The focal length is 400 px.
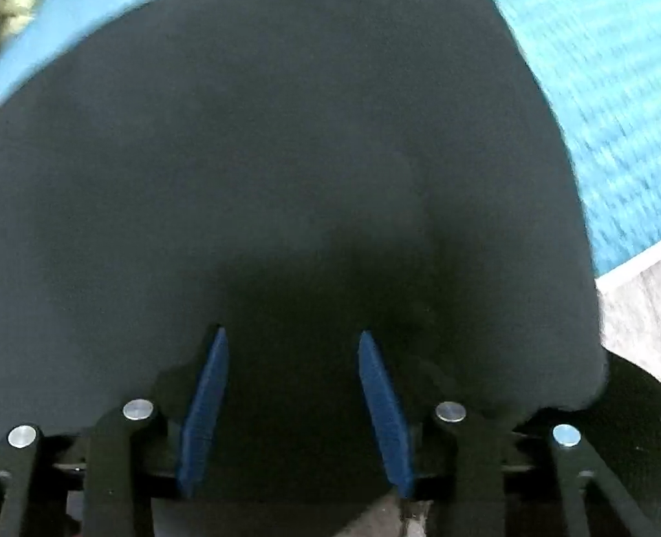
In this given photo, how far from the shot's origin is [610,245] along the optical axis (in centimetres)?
21.8

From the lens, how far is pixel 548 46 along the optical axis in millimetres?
240

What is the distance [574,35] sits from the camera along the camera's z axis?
235 mm

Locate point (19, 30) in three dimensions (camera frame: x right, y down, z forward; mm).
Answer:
(-514, -394, 424)

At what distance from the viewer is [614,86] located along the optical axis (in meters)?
0.22

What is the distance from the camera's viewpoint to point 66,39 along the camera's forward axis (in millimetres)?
385

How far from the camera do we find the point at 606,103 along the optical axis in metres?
0.22

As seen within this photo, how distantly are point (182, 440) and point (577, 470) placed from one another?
8.0 cm

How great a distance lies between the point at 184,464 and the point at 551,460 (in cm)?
7.3

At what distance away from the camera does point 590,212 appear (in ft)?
0.73

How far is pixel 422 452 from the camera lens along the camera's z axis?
73 mm

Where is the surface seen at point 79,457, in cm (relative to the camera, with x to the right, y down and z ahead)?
(-5.1, 4.1, 6.4)

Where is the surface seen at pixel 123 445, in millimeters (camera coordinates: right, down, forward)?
(-39, 36, 65)

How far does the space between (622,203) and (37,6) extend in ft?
2.69

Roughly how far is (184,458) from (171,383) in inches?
0.99

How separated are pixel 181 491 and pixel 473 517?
0.05 meters

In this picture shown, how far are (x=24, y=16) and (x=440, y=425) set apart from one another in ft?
2.49

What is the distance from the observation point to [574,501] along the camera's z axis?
0.176ft
